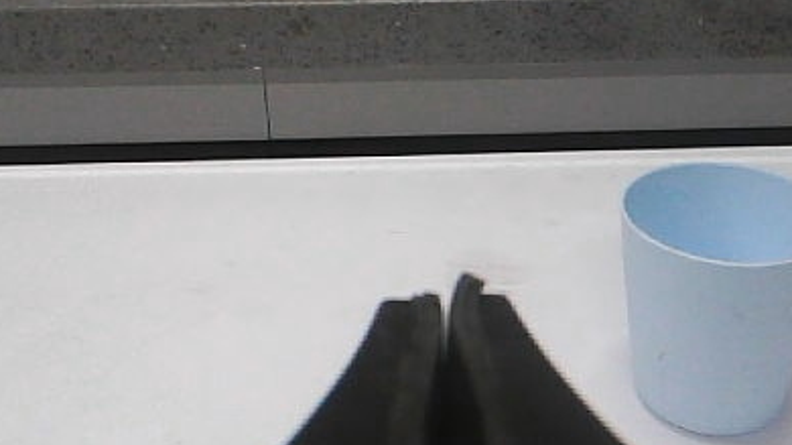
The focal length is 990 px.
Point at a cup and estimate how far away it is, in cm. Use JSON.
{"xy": [726, 295], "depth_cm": 33.5}
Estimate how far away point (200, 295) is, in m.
0.461
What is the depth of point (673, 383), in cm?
36.9
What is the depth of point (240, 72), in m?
0.569
